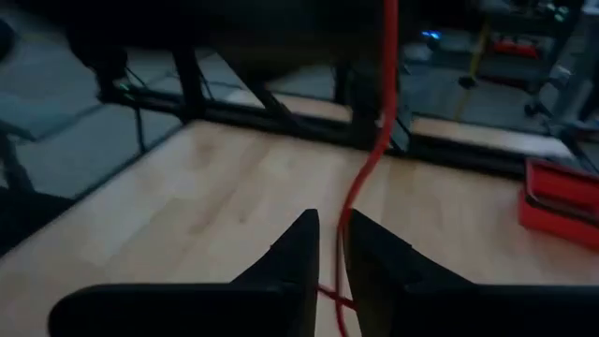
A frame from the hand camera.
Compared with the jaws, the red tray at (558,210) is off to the right.
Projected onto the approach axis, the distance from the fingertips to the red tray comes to 239 millimeters.
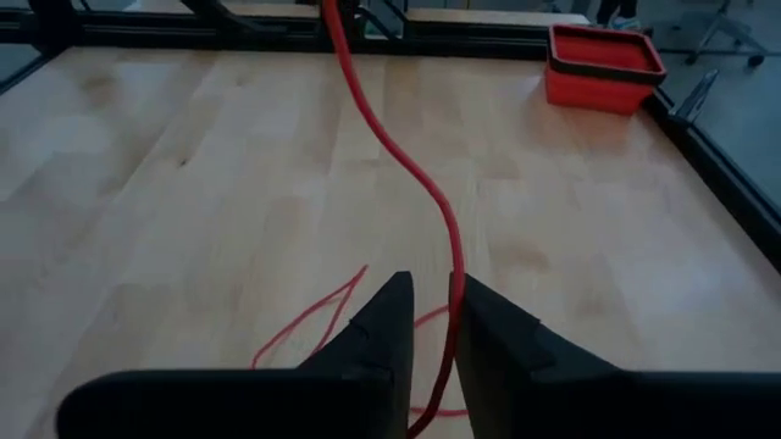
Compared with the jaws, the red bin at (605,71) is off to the right.
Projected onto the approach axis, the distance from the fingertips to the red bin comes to 333 millimeters.
